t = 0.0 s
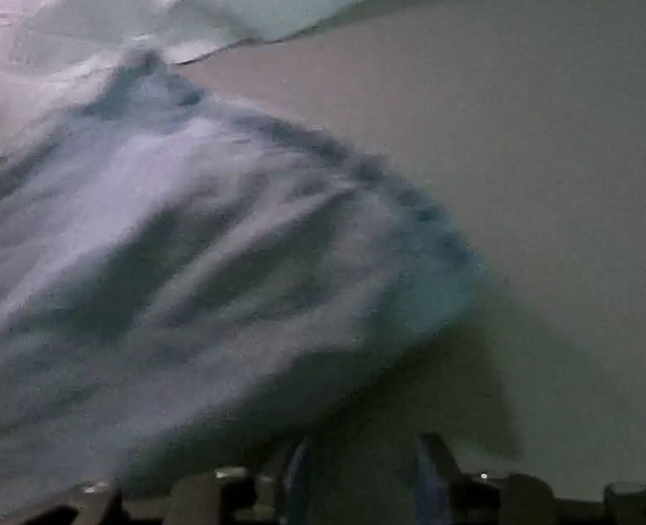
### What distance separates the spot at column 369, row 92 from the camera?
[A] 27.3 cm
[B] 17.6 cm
A

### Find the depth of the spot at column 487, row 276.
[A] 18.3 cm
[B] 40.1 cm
A

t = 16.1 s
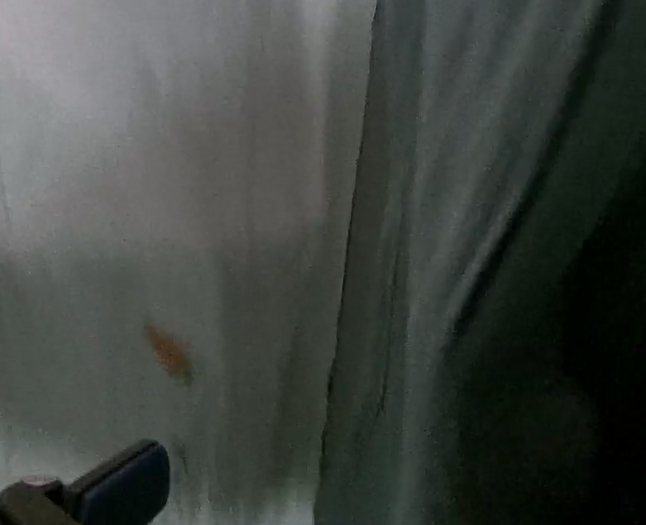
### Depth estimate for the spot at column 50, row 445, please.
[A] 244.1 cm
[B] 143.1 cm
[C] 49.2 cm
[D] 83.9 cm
C

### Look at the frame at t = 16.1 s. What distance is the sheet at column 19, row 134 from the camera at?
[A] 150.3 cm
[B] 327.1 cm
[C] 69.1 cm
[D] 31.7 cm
D

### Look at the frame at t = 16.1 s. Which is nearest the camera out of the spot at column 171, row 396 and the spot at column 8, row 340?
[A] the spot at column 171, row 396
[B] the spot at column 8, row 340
B

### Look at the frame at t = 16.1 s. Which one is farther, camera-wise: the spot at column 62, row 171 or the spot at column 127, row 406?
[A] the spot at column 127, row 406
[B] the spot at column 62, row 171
A

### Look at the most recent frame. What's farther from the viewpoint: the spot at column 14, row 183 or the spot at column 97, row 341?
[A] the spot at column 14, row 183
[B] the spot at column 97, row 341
B

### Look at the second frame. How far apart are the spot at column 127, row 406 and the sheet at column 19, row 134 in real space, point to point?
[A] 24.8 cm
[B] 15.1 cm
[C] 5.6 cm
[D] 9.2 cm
A

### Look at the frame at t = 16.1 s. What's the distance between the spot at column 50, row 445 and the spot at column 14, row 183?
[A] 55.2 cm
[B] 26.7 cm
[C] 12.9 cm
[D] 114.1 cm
B

